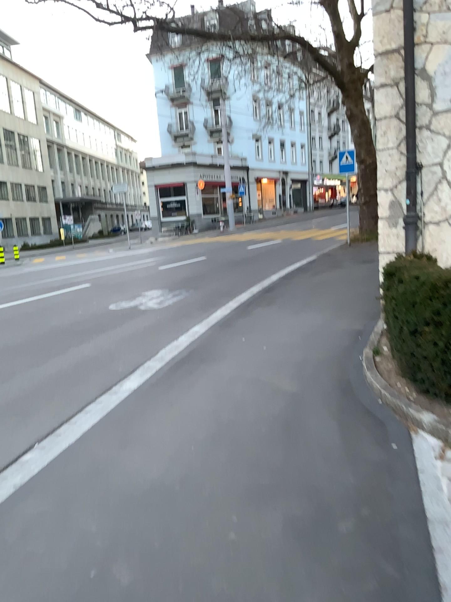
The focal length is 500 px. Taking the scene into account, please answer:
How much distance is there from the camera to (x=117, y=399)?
180 inches

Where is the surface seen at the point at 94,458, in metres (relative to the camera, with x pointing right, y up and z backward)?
(-0.89, -1.12, -3.40)

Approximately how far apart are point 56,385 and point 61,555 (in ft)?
8.90

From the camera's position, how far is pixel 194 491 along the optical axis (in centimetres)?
282

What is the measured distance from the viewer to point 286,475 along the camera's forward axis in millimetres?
2865

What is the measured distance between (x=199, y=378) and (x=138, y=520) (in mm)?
2205

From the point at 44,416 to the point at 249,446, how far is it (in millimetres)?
2068

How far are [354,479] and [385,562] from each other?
65 centimetres

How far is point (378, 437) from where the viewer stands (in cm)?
317

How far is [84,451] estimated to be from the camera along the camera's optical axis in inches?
139

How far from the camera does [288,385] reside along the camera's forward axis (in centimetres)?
428

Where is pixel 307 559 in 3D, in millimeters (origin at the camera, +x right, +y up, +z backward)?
(361, -1151, -2160)

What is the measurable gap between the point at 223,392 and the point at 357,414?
4.05 feet

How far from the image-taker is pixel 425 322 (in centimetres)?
330

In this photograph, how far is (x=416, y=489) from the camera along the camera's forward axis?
2.57m

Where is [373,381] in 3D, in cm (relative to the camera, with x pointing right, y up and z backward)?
(117, -68, -391)

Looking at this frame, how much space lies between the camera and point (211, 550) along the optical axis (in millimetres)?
2303
